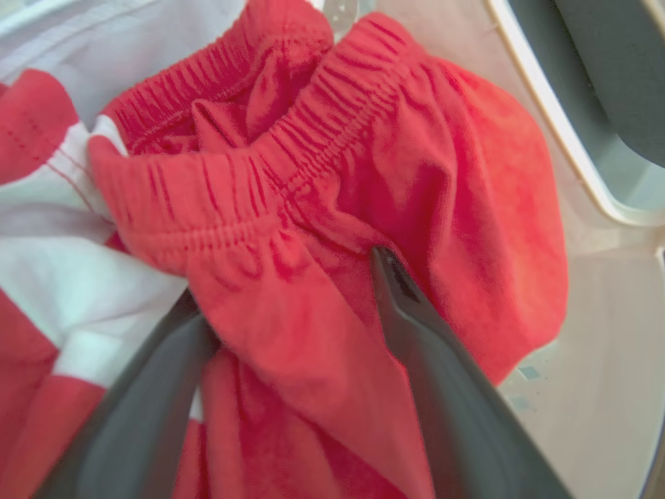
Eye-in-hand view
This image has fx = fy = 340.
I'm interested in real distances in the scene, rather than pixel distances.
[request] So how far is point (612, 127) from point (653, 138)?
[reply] roughly 3.7 cm
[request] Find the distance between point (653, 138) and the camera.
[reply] It's roughly 29.6 cm from the lens.
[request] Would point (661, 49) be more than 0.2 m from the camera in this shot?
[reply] yes
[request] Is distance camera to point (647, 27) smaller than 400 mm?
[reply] yes
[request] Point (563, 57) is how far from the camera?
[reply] I'd say 31.7 cm.
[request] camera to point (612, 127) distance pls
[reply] Estimated at 32.6 cm.
